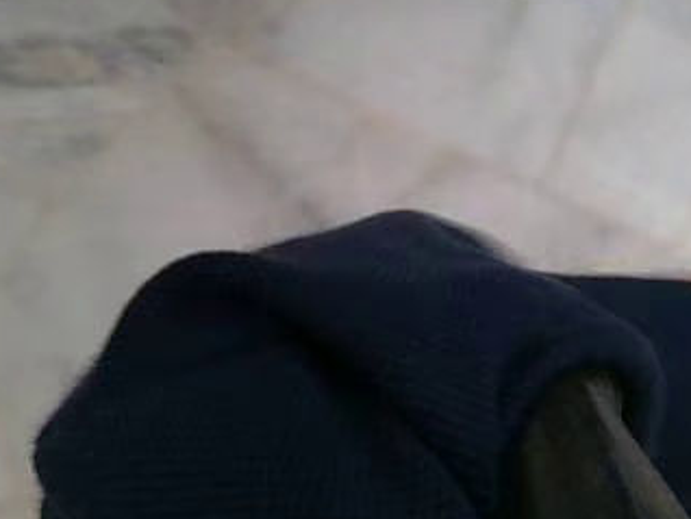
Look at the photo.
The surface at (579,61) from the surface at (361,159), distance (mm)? 256
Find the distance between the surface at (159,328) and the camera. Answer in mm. 75
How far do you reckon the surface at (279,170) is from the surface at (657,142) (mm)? 379
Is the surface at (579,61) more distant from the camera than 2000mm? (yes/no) No
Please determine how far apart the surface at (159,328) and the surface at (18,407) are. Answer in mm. 791
